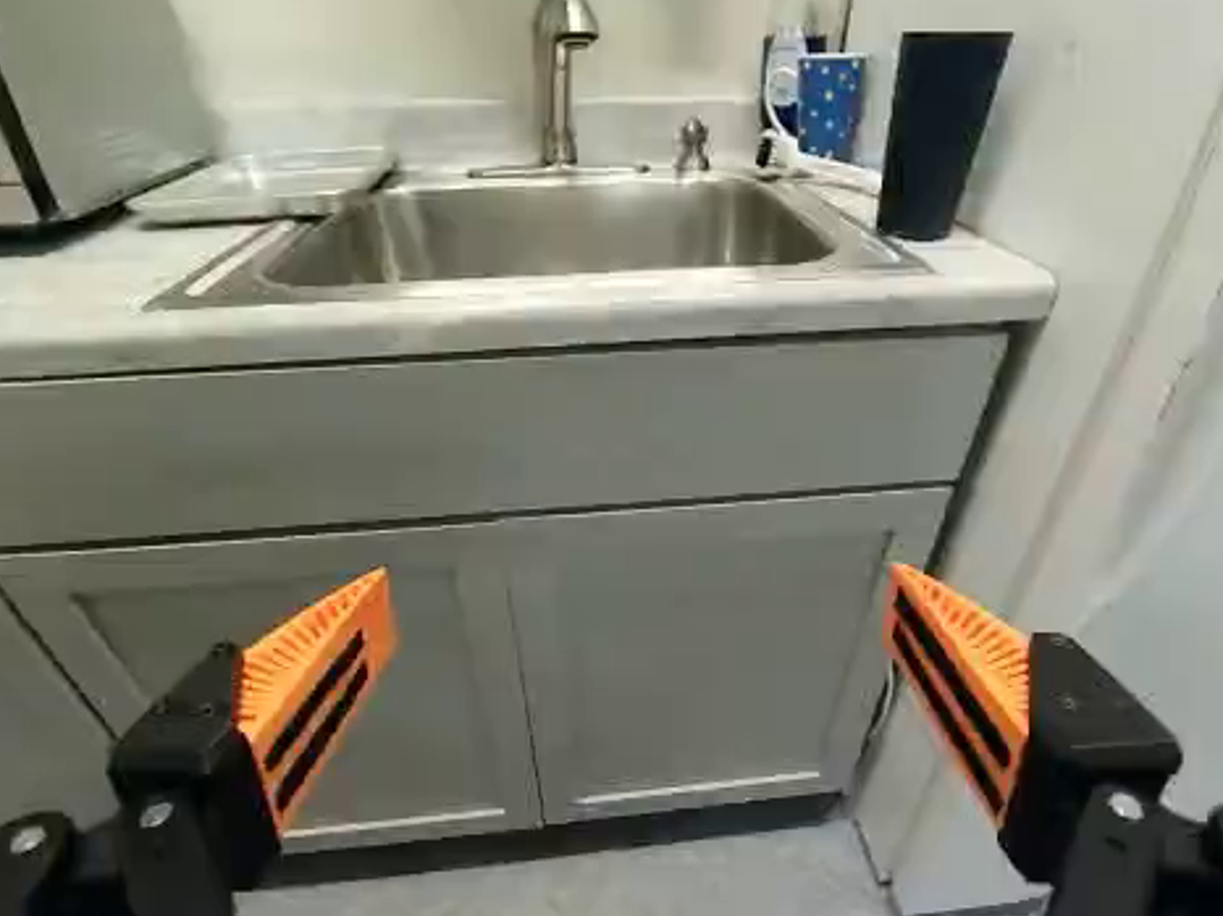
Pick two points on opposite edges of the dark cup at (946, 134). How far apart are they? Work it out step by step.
Actual size ~ 7.6 cm
Opposite edges: (891, 126), (979, 139)
Size in the image = sqrt((979 - 891)**2 + (139 - 126)**2) = 89 px
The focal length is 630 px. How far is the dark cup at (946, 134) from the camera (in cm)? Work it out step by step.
Distance = focal length * actual size / size in the image = 630 * 7.6 / 89 = 53.8 cm
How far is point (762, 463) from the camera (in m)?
0.580
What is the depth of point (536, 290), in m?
0.498
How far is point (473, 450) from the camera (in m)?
0.538
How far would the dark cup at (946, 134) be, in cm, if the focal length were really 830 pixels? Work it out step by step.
Distance = focal length * actual size / size in the image = 830 * 7.6 / 89 = 70.9 cm
